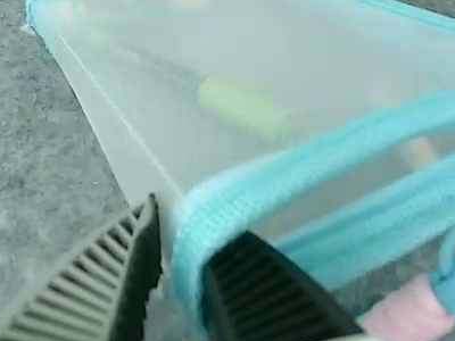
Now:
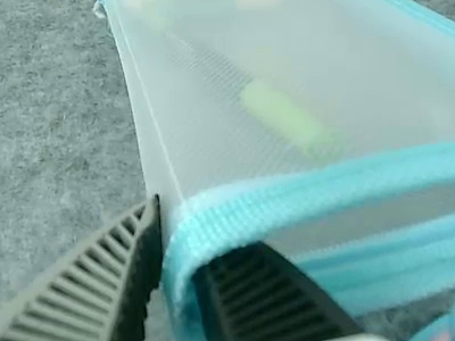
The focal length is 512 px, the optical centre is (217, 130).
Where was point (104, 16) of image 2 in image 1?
[34, 32]
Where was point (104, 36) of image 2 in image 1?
[34, 51]
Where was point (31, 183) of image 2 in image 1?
out of view
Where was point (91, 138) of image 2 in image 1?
[26, 155]
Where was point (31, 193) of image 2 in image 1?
out of view
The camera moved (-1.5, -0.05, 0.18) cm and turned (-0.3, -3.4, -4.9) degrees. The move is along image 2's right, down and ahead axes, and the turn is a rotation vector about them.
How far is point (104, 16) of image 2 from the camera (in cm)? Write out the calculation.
Match in image 1: (34, 32)
Lens distortion: small
Corrected for the turn = (34, 32) rotated by (0.3, 3.4, 4.9) degrees = (76, 17)
Parallax in x = 76 - 104 = -28 px
Pixels from centre = 76 - 217 = -141 px
Depth = (focal length * move right - pixels from centre * move ahead) / parallax = (512 * (-1.5) - (-141) * 0.18) / (-28) = (-768 - (-25.38)) / (-28) = -742.62 / (-28) = 26.5 cm
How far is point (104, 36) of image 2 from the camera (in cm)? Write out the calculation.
Match in image 1: (34, 51)
Lens distortion: small
Corrected for the turn = (34, 51) rotated by (0.3, 3.4, 4.9) degrees = (75, 36)
Parallax in x = 75 - 104 = -29 px
Pixels from centre = 75 - 217 = -142 px
Depth = (focal length * move right - pixels from centre * move ahead) / parallax = (512 * (-1.5) - (-142) * 0.18) / (-29) = (-768 - (-25.56)) / (-29) = -742.44 / (-29) = 25.6 cm
